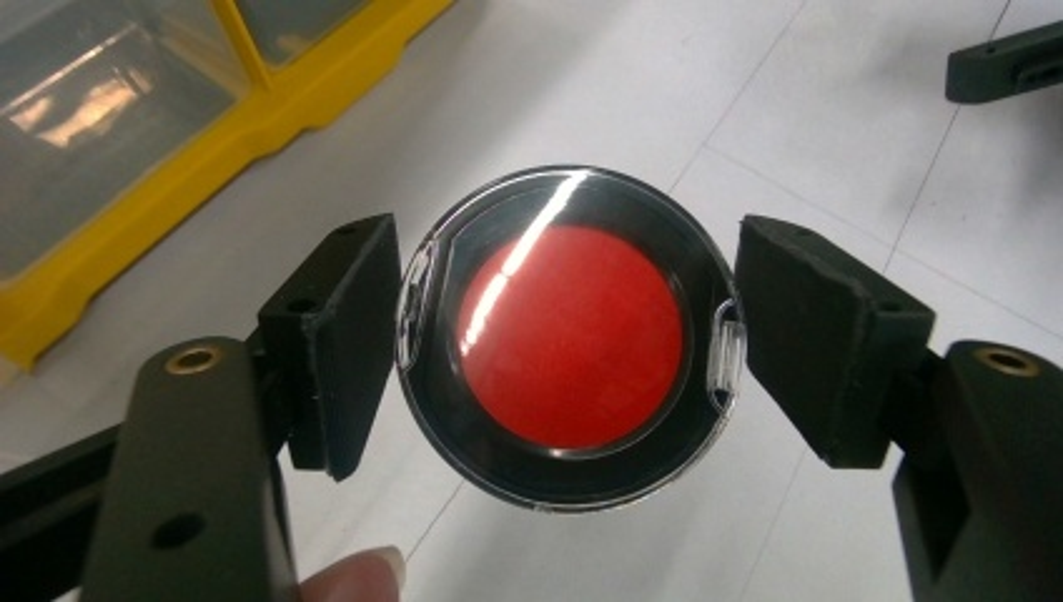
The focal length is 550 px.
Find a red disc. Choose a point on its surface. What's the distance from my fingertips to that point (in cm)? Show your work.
Where the fingertips would meet: pixel (555, 277), depth ~ 10.8 cm
Red disc: pixel (570, 324), depth ~ 8.9 cm
Forward = object depth - fingertip depth = 8.9 - 10.8 = -1.9 cm
Right of the fingertips ~ 0.2 cm
Down from the fingertips ~ 0.8 cm
Straight-line distance = sqrt(forward**2 + right**2 + down**2) = sqrt((-1.9)**2 + 0.2**2 + 0.8**2) = 2.1 cm
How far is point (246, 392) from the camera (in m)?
0.067
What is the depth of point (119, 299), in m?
0.199
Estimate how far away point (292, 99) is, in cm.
21.4
